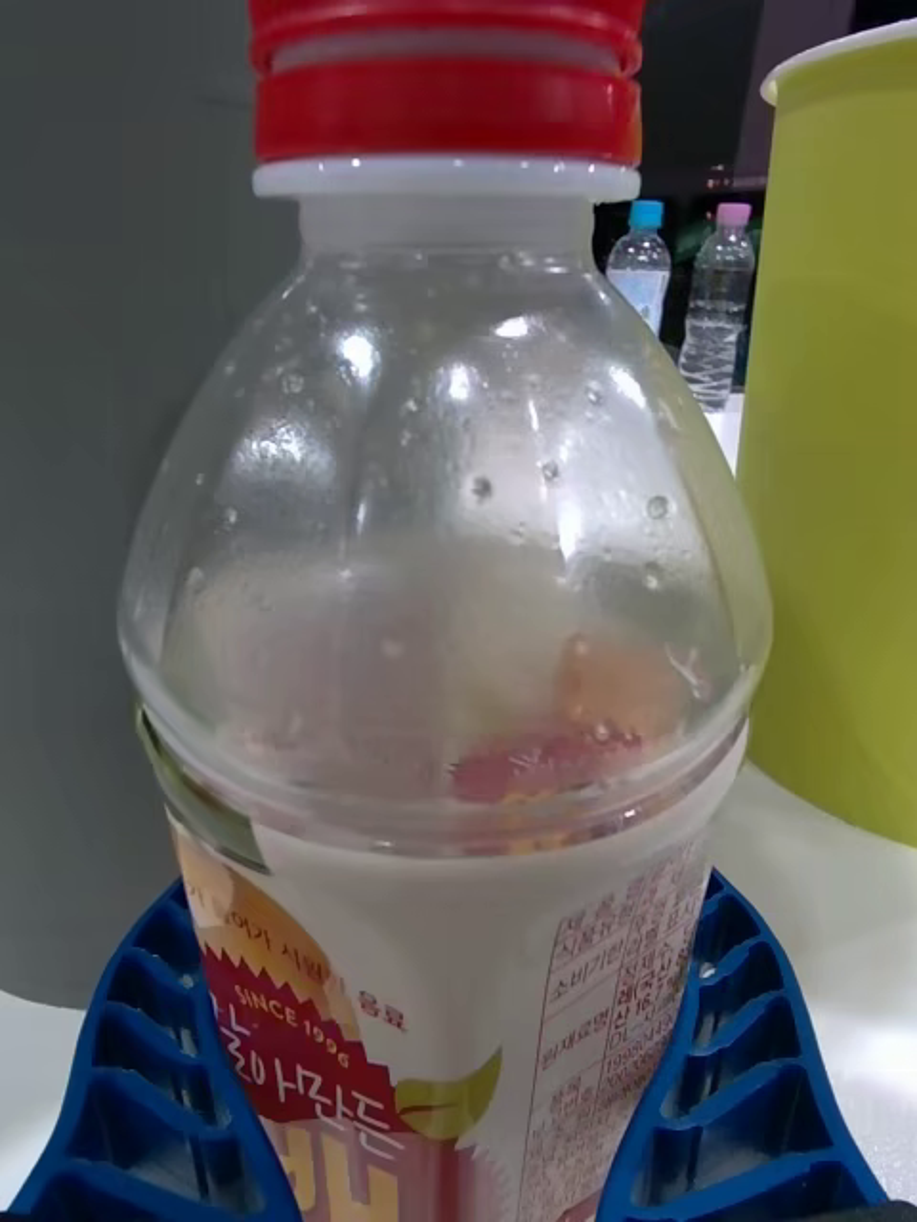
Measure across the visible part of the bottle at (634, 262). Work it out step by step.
Real size ≈ 6.1 cm
Endpoints: (610, 258), (670, 270)
Apparent size = √((670 − 610)² + (270 − 258)²) = 61 px
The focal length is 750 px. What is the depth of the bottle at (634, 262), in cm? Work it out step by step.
Depth = focal length × real size / apparent size = 750 × 6.1 / 61 = 75.0 cm
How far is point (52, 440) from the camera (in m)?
0.11
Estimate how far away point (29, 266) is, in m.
0.10
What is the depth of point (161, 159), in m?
0.10
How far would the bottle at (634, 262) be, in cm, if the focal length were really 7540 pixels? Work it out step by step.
Depth = focal length × real size / apparent size = 7540 × 6.1 / 61 = 754.0 cm
